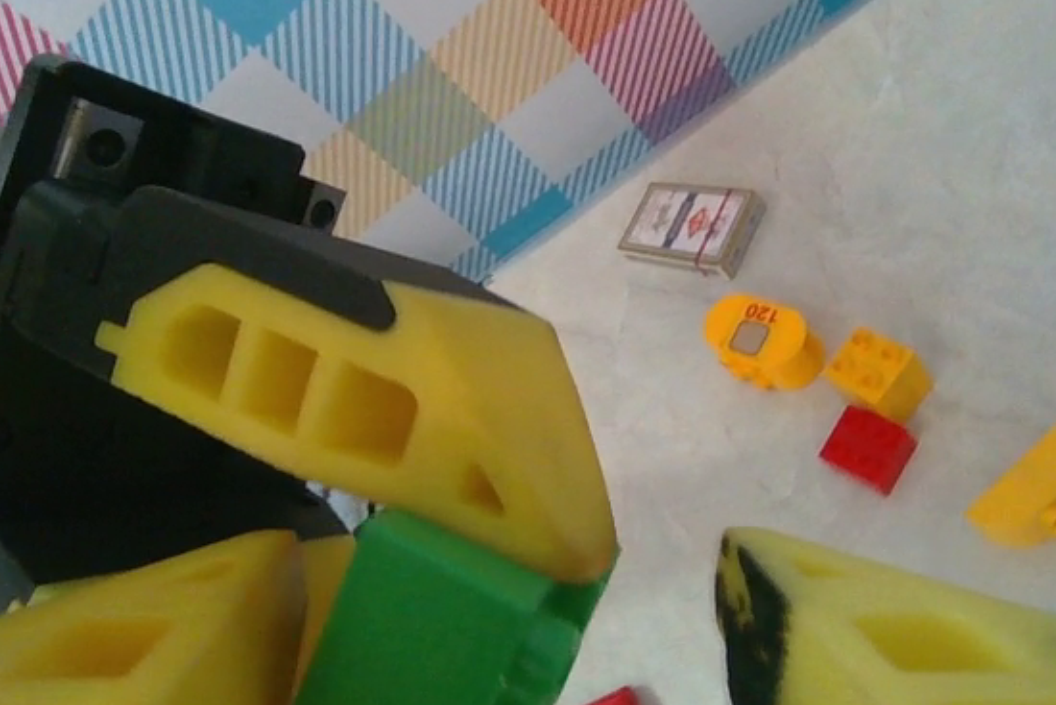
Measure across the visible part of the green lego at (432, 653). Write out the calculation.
True size ≈ 2.7 cm
Edges: (327, 621), (560, 692)
Size in the image = √((560 − 327)² + (692 − 621)²) = 244 px
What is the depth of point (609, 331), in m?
0.532
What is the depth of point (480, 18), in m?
0.554
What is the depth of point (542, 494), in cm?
8.3
